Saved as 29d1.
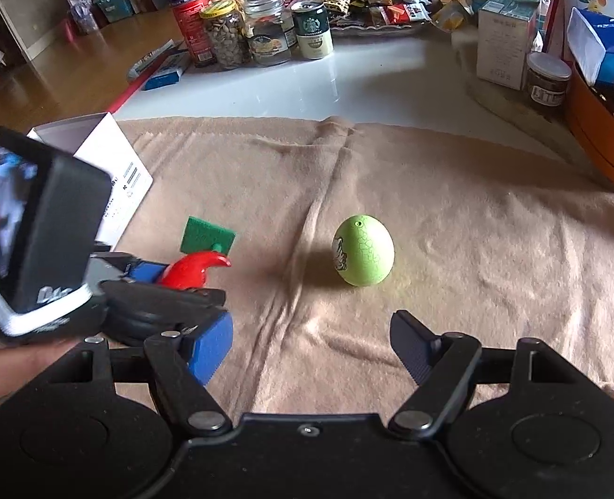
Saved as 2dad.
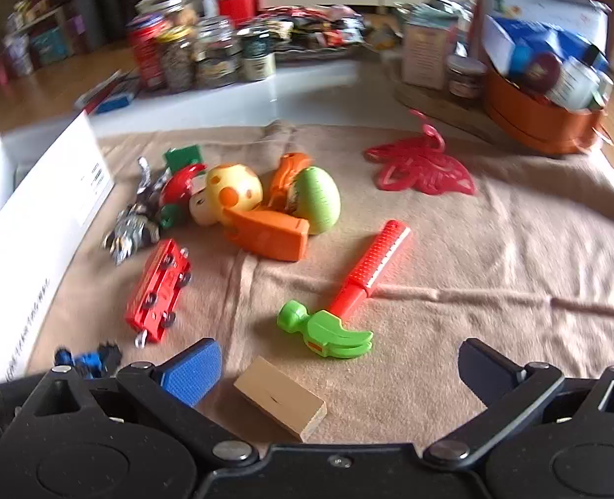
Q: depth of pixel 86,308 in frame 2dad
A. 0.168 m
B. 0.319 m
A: B.
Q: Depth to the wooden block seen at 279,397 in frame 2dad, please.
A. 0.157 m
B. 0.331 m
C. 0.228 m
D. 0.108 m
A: C.
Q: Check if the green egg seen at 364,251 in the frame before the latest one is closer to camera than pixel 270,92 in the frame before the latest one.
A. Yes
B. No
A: A.
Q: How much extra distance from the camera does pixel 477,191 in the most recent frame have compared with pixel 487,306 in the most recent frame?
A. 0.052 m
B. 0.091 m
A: B.
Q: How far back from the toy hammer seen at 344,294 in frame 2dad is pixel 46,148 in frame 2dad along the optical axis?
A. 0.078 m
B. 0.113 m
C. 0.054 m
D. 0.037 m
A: B.
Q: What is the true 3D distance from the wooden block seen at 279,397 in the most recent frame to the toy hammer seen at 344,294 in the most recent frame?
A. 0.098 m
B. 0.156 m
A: A.
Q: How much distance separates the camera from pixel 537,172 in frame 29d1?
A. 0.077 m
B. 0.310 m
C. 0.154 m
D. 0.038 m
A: B.
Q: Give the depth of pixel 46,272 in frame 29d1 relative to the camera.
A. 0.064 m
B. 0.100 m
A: B.
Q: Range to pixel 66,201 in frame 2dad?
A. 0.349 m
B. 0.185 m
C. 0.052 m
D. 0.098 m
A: A.
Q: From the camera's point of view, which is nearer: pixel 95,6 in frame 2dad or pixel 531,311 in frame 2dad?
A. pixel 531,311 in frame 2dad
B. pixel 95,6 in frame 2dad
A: A.
